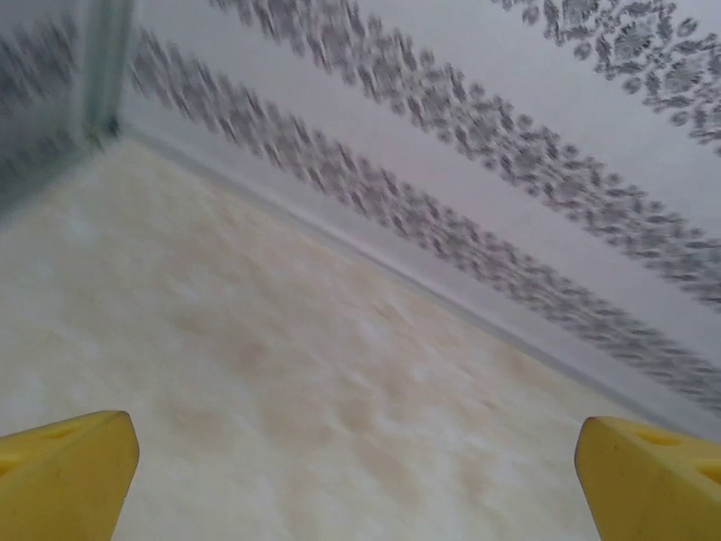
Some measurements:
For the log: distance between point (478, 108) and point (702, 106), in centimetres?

roughly 20.6cm

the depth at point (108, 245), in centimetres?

Looks like 40.4cm.

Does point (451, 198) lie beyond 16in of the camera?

Yes.

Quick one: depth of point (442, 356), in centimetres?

51.4cm or so.

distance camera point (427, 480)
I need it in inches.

It's 15.8in away.

